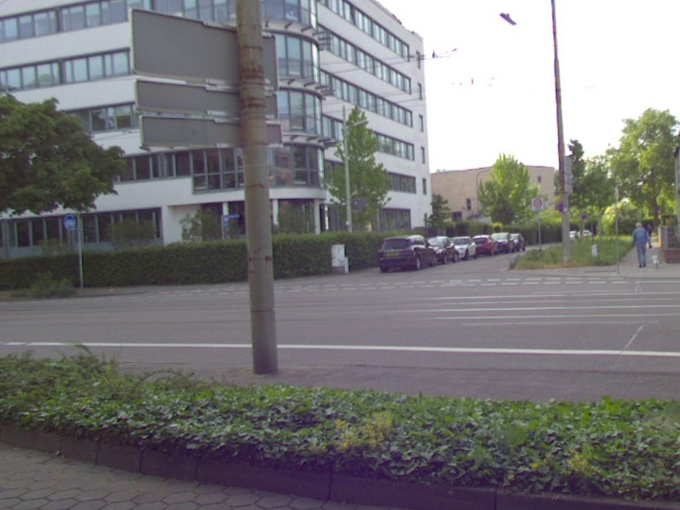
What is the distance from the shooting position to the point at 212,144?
9.43 meters

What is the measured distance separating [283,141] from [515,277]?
64.5 feet

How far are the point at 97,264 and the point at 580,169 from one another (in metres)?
24.7

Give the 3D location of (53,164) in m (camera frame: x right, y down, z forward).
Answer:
(-12.16, -3.78, 32.65)

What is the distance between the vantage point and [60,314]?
23.7 metres

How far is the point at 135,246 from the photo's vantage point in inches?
1681

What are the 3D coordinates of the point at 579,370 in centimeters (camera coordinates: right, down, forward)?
(304, 143, 906)

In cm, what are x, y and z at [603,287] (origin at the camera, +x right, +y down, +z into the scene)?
(777, 93, 2096)

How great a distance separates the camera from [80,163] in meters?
33.4

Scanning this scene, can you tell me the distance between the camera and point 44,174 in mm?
31716

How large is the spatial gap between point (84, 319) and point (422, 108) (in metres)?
56.7

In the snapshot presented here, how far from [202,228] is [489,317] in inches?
1020

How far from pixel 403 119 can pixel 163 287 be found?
3901cm

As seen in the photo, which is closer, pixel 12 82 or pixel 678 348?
pixel 678 348

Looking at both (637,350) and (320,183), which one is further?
(320,183)

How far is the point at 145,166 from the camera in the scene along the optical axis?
159ft

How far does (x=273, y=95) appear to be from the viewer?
999 cm

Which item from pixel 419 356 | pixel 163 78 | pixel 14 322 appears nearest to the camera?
pixel 163 78

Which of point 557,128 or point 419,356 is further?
point 557,128

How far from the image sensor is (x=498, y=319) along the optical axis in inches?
565

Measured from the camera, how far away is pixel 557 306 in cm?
1593

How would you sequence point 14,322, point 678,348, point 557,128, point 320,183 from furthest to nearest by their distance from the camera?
point 320,183 → point 557,128 → point 14,322 → point 678,348

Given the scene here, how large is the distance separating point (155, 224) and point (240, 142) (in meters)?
36.1
